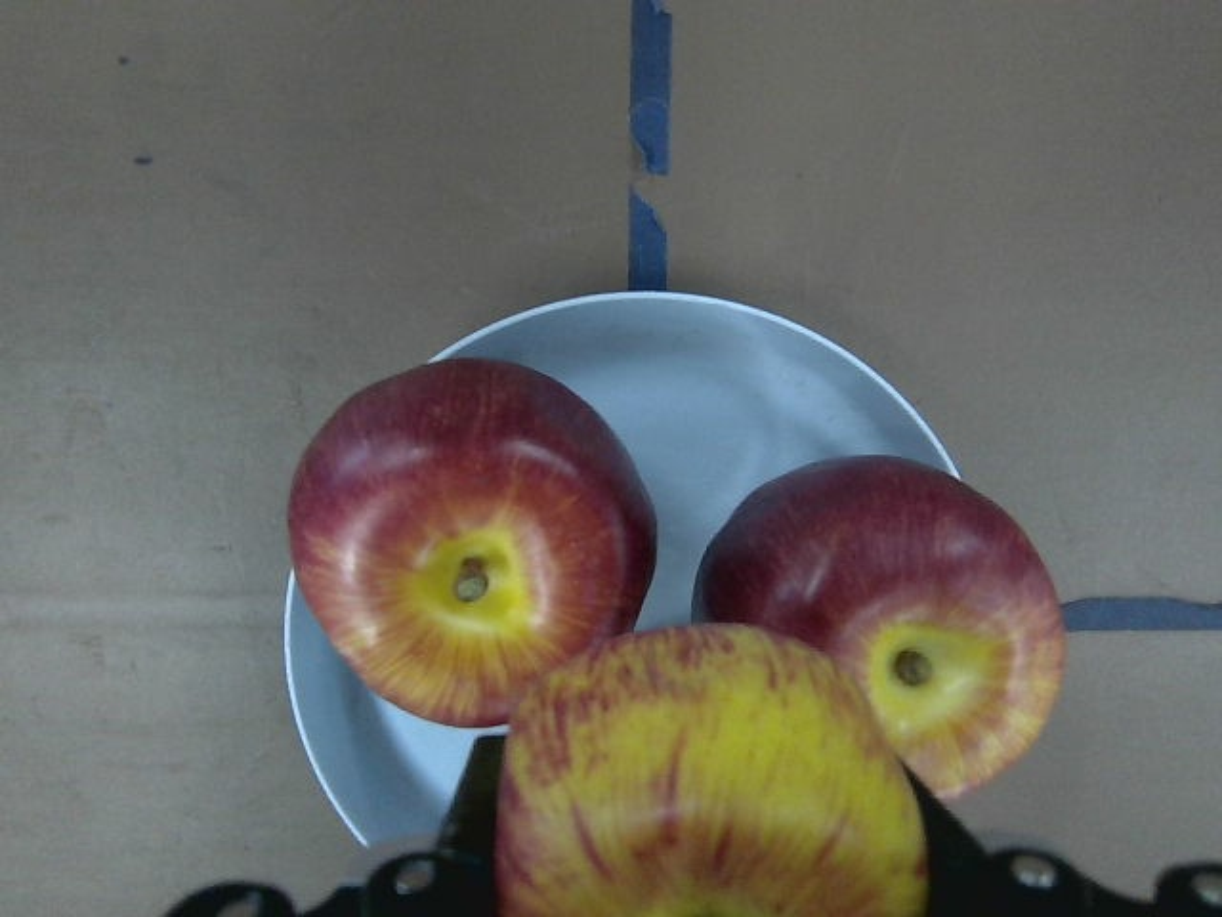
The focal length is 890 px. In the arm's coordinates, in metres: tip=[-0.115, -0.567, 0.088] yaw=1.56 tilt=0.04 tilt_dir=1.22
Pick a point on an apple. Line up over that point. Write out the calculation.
Apple: pixel (472, 526)
Going straight down, the gripper lands at: (649, 639)
Error right in the image ≈ -0.037 m
Error up in the image ≈ 0.046 m
Image right, in the arm's axes = (cos(yaw), sin(yaw)) = (cos(1.56), sin(1.56)) = (0.011, 1.000)
Image up, in the arm's axes = (-sin(yaw), cos(yaw)) = (-1.000, 0.011)
Move = error right * image right + error up * image up = -0.037 * (0.011, 1.000) + 0.046 * (-1.000, 0.011) = (-0.046, -0.036) m
Goal = tip + move = (-0.115, -0.567) + (-0.046, -0.036) = (-0.161, -0.603) m
Distance to move = sqrt((-0.046)^2 + (-0.036)^2) = 0.058 m
Lined up already (within 0.02 m)? 0.058 >= 0.02, so no
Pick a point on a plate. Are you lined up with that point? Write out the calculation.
Plate: pixel (722, 396)
Going straight down, the gripper lands at: (649, 639)
Error right in the image ≈ 0.020 m
Error up in the image ≈ 0.065 m
Image right, in the arm's axes = (cos(yaw), sin(yaw)) = (cos(1.56), sin(1.56)) = (0.011, 1.000)
Image up, in the arm's axes = (-sin(yaw), cos(yaw)) = (-1.000, 0.011)
Move = error right * image right + error up * image up = 0.020 * (0.011, 1.000) + 0.065 * (-1.000, 0.011) = (-0.065, 0.021) m
Goal = tip + move = (-0.115, -0.567) + (-0.065, 0.021) = (-0.180, -0.546) m
Distance to move = sqrt((-0.065)^2 + 0.021^2) = 0.068 m
Lined up (within 0.02 m)? 0.068 >= 0.02, so no
